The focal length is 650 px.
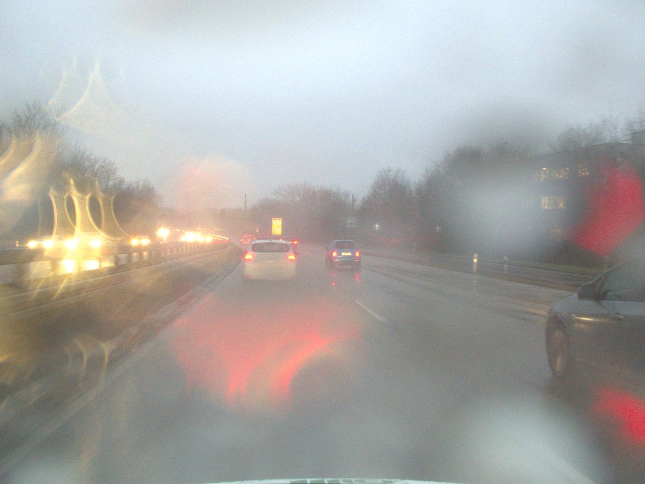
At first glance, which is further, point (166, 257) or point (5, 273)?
point (166, 257)

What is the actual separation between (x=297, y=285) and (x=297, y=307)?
2.05 ft

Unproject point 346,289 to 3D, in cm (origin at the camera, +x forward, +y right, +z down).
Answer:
(3294, 120, 230)

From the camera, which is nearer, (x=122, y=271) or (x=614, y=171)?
(x=122, y=271)

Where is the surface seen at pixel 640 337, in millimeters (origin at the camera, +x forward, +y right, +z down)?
(5910, 2853, 816)

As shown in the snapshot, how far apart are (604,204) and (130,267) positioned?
43.7 metres

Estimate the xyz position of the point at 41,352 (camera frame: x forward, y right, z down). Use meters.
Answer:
(8.13, -3.54, 1.33)

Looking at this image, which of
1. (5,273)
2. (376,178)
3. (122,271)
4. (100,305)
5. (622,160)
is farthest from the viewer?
(376,178)

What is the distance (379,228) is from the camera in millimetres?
63435

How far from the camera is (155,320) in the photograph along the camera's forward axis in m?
11.8

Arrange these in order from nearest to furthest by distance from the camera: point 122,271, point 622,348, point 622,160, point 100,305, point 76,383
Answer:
point 622,348 < point 76,383 < point 100,305 < point 122,271 < point 622,160

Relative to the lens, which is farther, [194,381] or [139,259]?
[139,259]

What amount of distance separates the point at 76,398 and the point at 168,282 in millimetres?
14181

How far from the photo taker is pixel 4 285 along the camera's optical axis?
9.02 metres

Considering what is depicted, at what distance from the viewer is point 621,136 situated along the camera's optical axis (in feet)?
144

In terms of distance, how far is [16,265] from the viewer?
8.36m

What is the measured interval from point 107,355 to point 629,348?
239 inches

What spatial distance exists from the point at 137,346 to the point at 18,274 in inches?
73.2

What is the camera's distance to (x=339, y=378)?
748cm

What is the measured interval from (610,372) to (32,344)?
6989 mm

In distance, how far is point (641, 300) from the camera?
612cm

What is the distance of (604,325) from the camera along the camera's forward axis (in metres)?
6.57

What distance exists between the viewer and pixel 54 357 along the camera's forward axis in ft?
25.9
